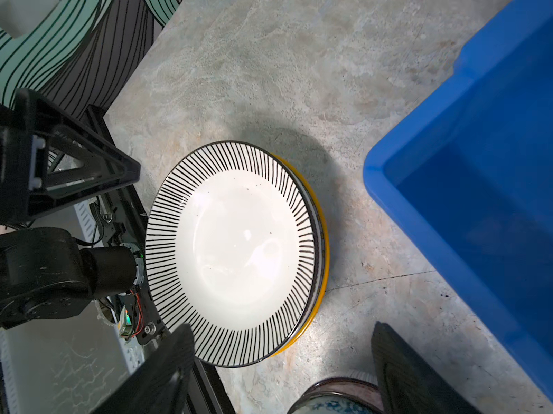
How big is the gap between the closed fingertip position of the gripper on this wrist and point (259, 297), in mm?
162

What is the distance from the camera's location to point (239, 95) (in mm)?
303

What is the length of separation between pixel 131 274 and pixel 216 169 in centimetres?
19.2

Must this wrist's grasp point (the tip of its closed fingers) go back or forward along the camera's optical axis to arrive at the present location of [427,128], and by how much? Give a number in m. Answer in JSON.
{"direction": "forward", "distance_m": 0.034}

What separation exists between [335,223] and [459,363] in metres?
0.146

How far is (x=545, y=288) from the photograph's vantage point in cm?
16.5

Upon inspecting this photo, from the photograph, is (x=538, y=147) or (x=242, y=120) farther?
(x=242, y=120)

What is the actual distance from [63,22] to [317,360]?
548 mm

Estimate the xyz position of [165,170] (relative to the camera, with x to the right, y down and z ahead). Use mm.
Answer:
(-165, -51, 352)

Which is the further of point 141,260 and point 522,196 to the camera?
point 141,260

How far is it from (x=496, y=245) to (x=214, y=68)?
362 millimetres

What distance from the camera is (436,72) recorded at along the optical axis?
0.210m

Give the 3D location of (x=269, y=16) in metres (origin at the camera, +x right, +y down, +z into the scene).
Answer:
(-0.008, -0.226, 0.292)

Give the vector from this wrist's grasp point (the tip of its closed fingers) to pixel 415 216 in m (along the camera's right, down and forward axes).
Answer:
(0.074, -0.044, 0.030)

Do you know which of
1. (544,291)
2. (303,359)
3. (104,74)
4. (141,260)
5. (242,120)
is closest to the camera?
(544,291)

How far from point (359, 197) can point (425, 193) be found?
0.057 meters

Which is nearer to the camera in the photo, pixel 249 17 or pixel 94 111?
pixel 249 17

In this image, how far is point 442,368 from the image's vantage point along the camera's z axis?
0.635 ft

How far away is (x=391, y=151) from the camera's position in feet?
0.433

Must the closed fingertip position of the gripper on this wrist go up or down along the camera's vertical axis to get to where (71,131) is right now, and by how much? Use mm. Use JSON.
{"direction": "up", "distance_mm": 91}

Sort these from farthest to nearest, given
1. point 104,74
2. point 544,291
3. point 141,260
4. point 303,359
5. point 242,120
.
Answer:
point 104,74, point 141,260, point 242,120, point 303,359, point 544,291

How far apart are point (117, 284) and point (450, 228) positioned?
1.248 ft

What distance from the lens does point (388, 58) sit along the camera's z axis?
0.228 m

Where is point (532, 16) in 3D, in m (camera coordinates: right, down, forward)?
(0.125, -0.087, 0.109)

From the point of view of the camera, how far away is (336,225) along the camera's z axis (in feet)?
0.787

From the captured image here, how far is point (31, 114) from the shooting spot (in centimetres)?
12.1

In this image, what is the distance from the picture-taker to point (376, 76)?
232mm
